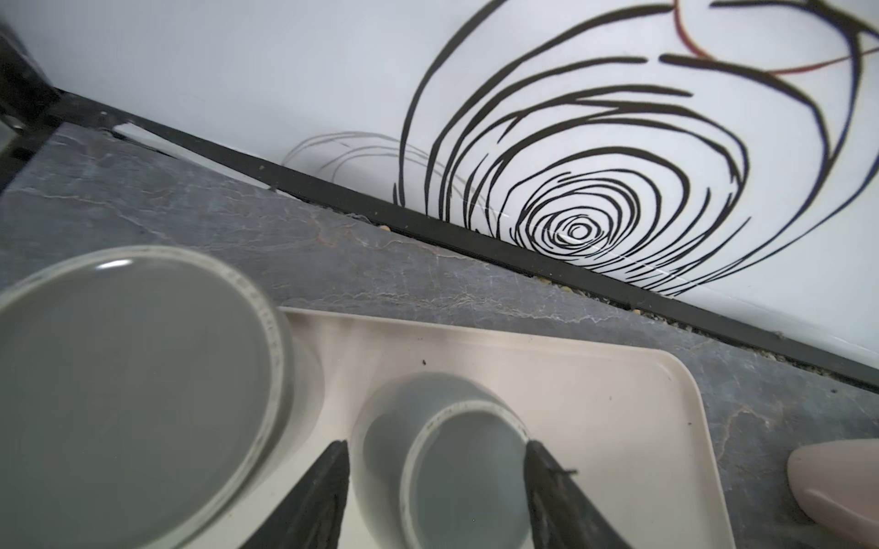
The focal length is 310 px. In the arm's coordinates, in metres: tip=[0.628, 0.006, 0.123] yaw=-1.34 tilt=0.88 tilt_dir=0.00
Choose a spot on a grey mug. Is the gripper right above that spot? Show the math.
Grey mug: pixel (456, 479)
Going straight down, the gripper lands at: (426, 453)
Offset right in the image: about 0.011 m
Offset up in the image: about -0.008 m
Image right, in the arm's axes = (cos(yaw), sin(yaw)) = (cos(-1.34), sin(-1.34)) = (0.229, -0.973)
Image up, in the arm's axes = (-sin(yaw), cos(yaw)) = (0.973, 0.229)
Move = offset right * image right + offset up * image up = 0.011 * (0.229, -0.973) + (-0.008) * (0.973, 0.229) = (-0.005, -0.013) m
Target = tip + move = (0.628, 0.006) + (-0.005, -0.013) = (0.623, -0.007) m
Distance to move = sqrt((-0.005)^2 + (-0.013)^2) = 0.014 m
Lined up (within 0.02 m)? 0.014 < 0.02, so yes
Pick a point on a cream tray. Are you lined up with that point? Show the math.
Cream tray: pixel (594, 390)
Going straight down, the gripper lands at: (426, 453)
Offset right in the image: about 0.159 m
Offset up in the image: about 0.026 m
Image right, in the arm's axes = (cos(yaw), sin(yaw)) = (cos(-1.34), sin(-1.34)) = (0.229, -0.973)
Image up, in the arm's axes = (-sin(yaw), cos(yaw)) = (0.973, 0.229)
Move = offset right * image right + offset up * image up = 0.159 * (0.229, -0.973) + 0.026 * (0.973, 0.229) = (0.062, -0.149) m
Target = tip + move = (0.628, 0.006) + (0.062, -0.149) = (0.690, -0.143) m
Distance to move = sqrt(0.062^2 + (-0.149)^2) = 0.161 m
Lined up (within 0.02 m)? 0.161 >= 0.02, so no
